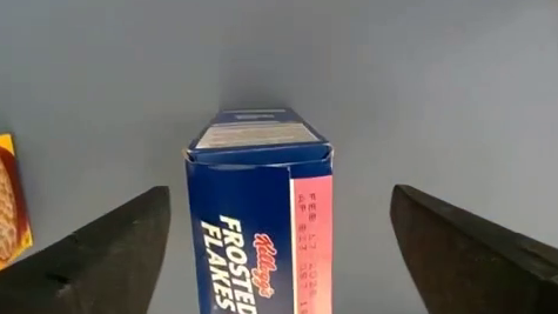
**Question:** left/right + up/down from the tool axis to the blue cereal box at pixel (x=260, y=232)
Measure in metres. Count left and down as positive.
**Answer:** (0.009, 0.006)

